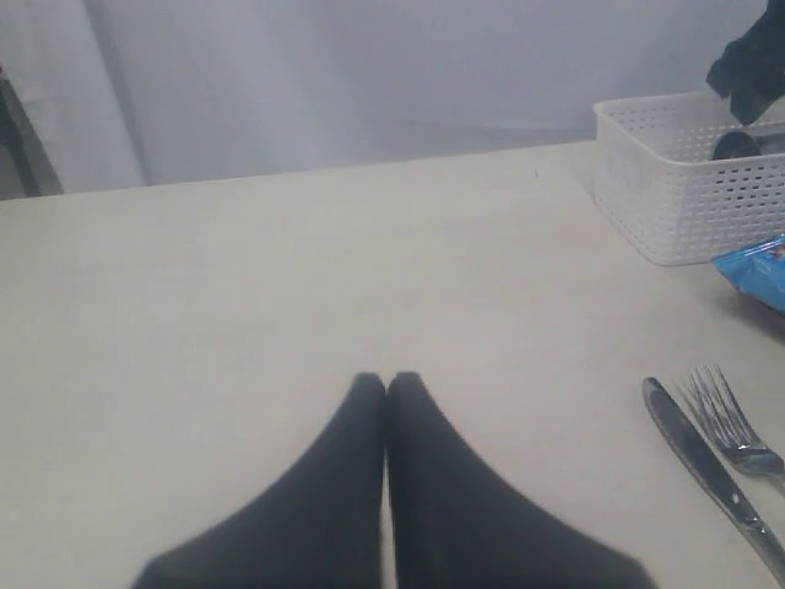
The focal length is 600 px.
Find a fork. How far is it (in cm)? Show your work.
Location: (707, 393)
Endpoints: (691, 370), (764, 477)
Size in pixels = √((764 - 691)² + (477 - 370)²) = 130 px
Real size ≈ 7.6 cm
Distance = focal length × real size / size in pixels = 600 × 7.6 / 130 = 35.1 cm
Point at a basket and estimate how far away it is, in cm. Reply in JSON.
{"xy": [685, 207], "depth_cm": 44.3}
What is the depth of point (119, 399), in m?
0.397
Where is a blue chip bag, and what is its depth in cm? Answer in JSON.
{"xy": [753, 269], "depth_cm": 38.9}
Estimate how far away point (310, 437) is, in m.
0.357
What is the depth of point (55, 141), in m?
0.740
